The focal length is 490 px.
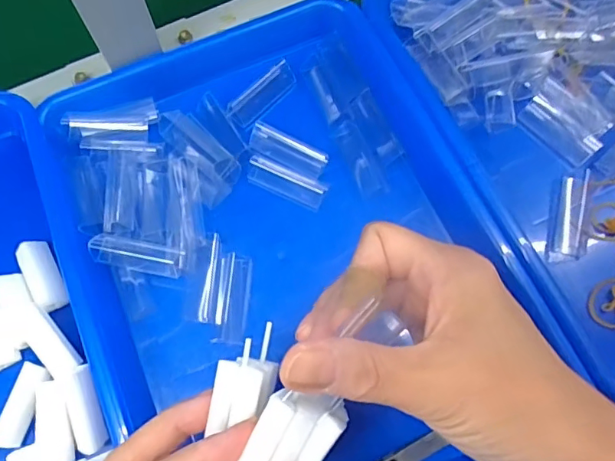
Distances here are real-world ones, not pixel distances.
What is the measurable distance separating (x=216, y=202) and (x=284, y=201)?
46 millimetres

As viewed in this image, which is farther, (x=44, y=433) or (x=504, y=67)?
(x=504, y=67)

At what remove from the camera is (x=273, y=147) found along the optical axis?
340 mm

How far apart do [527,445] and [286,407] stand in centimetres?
8.6

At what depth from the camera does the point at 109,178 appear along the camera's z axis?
0.32 meters

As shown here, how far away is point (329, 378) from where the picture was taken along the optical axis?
6.80 inches

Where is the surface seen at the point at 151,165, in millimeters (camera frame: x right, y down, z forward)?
(-106, -44, 328)

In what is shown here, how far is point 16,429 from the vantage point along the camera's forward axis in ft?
0.89

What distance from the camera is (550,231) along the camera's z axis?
330mm

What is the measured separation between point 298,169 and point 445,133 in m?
0.10

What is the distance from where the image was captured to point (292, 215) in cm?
33.2

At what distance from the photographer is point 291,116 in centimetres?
35.1

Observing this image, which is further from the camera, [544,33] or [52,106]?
[544,33]

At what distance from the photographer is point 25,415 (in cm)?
27.3

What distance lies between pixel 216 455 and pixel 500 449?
0.342 ft

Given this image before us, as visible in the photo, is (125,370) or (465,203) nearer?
(125,370)

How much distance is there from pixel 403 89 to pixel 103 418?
0.899 ft

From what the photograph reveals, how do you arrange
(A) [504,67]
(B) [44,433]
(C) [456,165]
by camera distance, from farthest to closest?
(A) [504,67] → (C) [456,165] → (B) [44,433]

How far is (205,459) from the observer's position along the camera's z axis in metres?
0.19

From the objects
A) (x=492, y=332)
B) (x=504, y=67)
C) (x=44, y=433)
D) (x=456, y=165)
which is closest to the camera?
(x=492, y=332)

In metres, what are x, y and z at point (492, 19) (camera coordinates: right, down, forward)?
(0.132, -0.151, 0.362)

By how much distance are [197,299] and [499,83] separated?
0.26 metres

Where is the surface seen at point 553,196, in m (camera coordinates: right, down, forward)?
(0.164, -0.023, 0.341)
